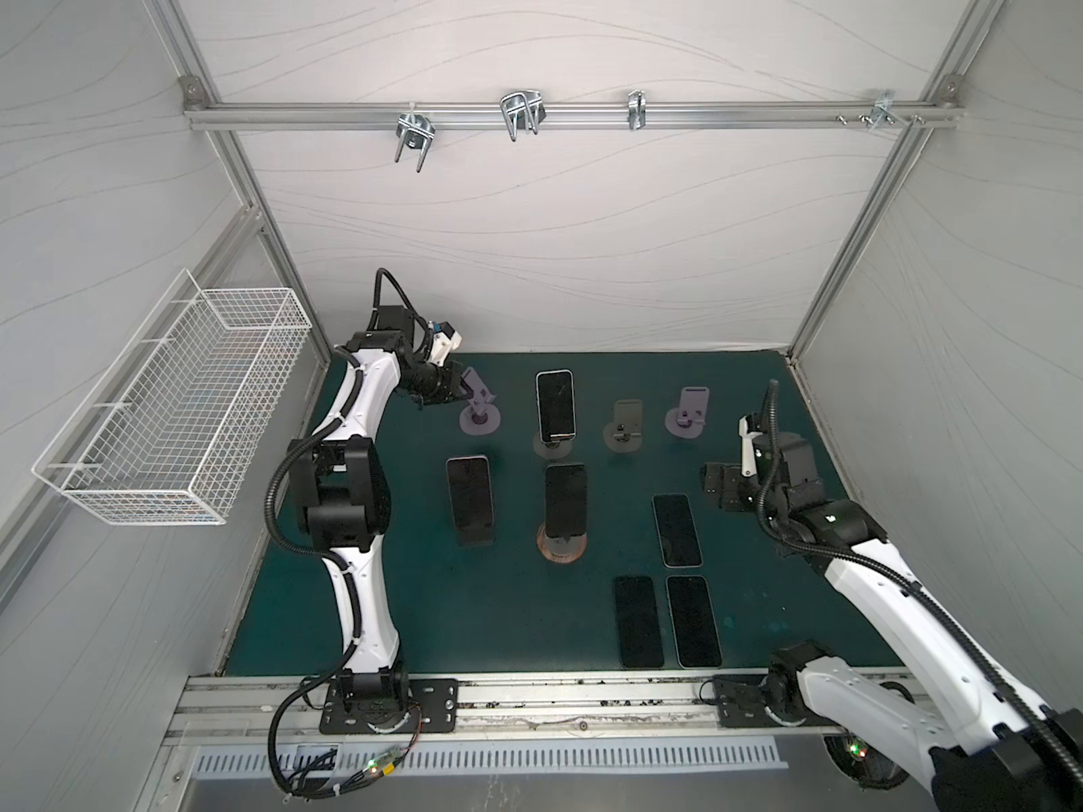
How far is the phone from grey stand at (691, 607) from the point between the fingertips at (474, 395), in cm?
53.8
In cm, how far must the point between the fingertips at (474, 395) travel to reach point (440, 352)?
11.2
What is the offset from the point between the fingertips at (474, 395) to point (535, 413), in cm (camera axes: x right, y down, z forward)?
11.5, 3.5, 3.9
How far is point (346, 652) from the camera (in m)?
0.630
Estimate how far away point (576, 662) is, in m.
0.796
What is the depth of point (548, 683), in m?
0.783
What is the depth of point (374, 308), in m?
0.811
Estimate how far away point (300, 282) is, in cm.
109.9
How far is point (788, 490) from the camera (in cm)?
58.8
